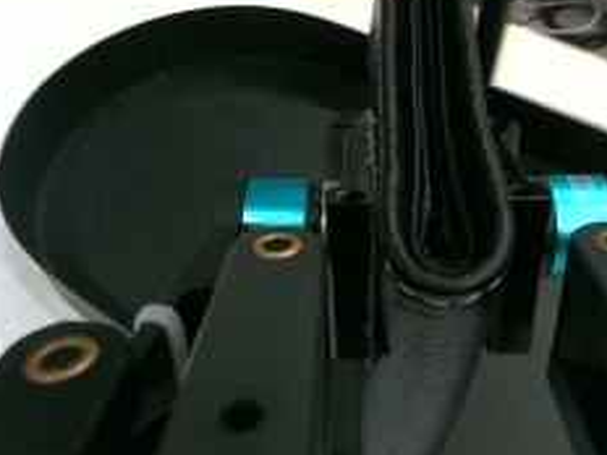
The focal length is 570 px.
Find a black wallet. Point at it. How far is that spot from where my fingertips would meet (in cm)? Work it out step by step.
Where the fingertips would meet: at (415, 223), depth ≈ 11.2 cm
Black wallet: at (443, 197), depth ≈ 9.1 cm
Ahead = object depth − fingertip depth = 9.1 − 11.2 = -2.1 cm
Right of the fingertips ≈ 0.3 cm
Down from the fingertips ≈ -0.5 cm
Total distance = √(ahead² + right² + down²) = √((-2.1)² + 0.3² + (-0.5)²) = 2.2 cm
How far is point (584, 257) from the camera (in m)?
0.07
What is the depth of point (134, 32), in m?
0.24
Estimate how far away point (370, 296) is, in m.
0.09
